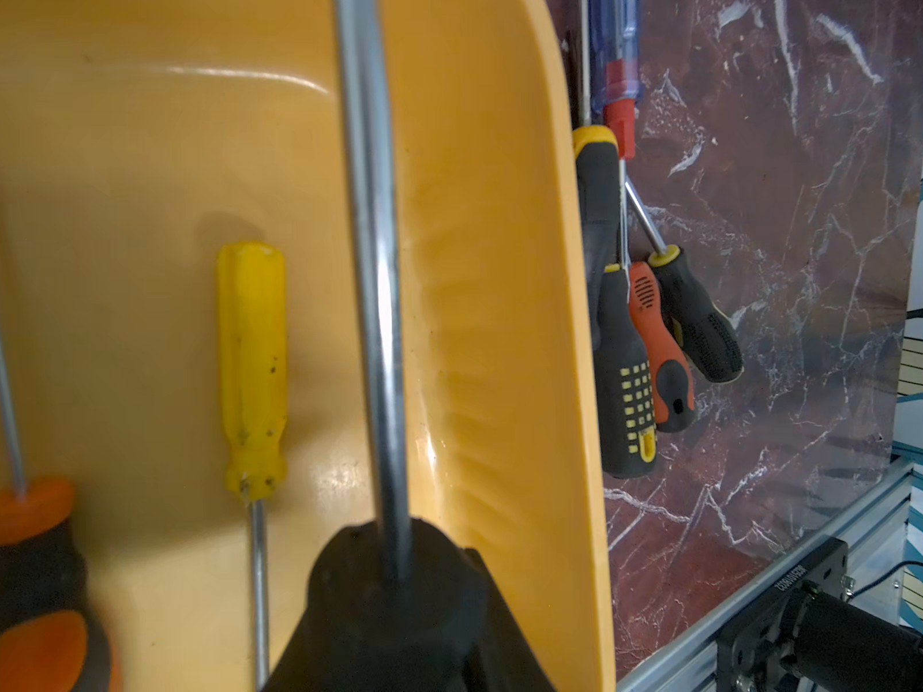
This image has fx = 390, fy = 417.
### Judging by the camera view, is the orange-and-black screwdriver at column 53, row 650 within 44 mm of the gripper's fingertips, straight-line?
no

### To get to the orange-and-black screwdriver at column 53, row 650, must the yellow-handled screwdriver at column 249, row 263 move right or left in the picture?
left

### Which direction on screen, down or up, brings the orange-and-black screwdriver at column 53, row 650 to the yellow-handled screwdriver at column 249, row 263?
up

### Does a forward translation of 70 mm carry the gripper's fingertips past the point level with the yellow-handled screwdriver at column 249, row 263?
yes

